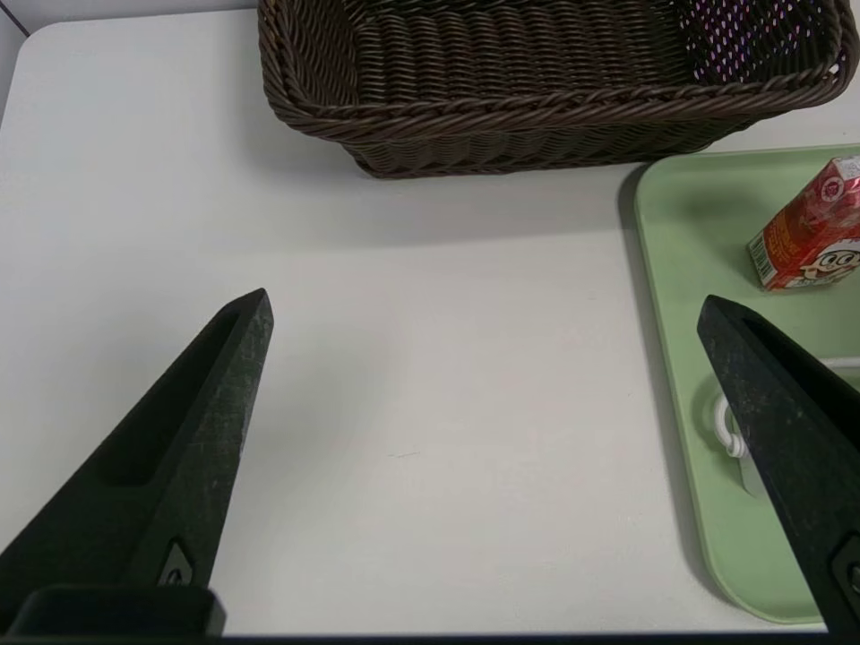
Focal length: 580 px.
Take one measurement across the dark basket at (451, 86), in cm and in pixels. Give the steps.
Physical size ~ 28.1 cm
Opposite edges: (265, 88), (844, 88)
Size in pixels = 844 - 265 = 579 px
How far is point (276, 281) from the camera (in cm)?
35.8
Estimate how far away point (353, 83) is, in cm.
38.7
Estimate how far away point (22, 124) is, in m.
0.407
